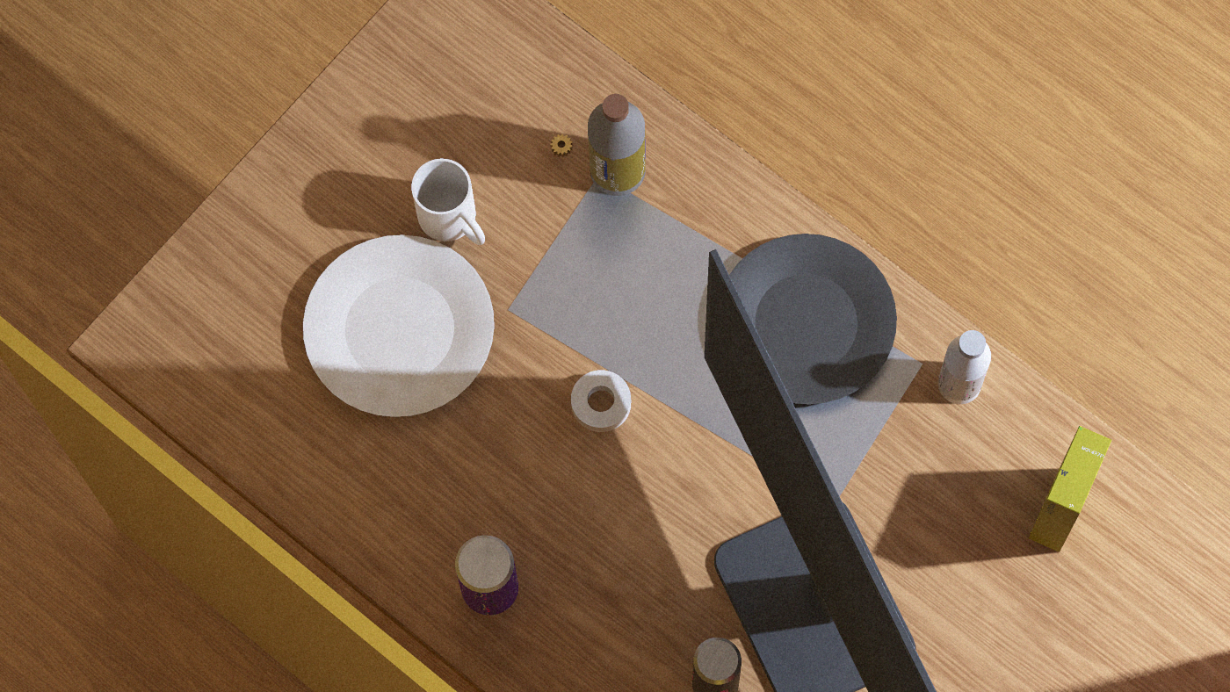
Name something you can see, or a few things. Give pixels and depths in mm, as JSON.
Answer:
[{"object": "box", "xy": [1070, 488], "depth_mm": 3372}, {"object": "bottle", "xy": [964, 368], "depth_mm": 3475}]

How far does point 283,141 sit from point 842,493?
0.800m

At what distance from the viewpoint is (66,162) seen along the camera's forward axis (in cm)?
441.1

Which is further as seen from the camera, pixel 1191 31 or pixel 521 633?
pixel 1191 31

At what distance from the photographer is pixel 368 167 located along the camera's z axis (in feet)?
12.107

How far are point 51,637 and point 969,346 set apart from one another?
1.449 metres

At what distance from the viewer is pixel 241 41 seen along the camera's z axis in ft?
14.648

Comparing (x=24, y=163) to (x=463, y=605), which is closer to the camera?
(x=463, y=605)

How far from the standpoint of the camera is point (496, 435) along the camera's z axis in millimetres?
3585

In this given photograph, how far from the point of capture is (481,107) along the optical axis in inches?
146.13

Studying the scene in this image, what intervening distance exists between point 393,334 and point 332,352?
0.246ft

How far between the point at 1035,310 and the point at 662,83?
0.631 m

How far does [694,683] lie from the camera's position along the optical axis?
3437 mm

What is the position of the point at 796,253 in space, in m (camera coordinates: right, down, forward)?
(0.215, -0.110, 3.635)

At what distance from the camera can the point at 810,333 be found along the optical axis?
3.613 meters

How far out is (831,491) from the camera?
3.070 m

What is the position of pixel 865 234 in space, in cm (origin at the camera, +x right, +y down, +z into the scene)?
(35.7, -15.8, 436.1)
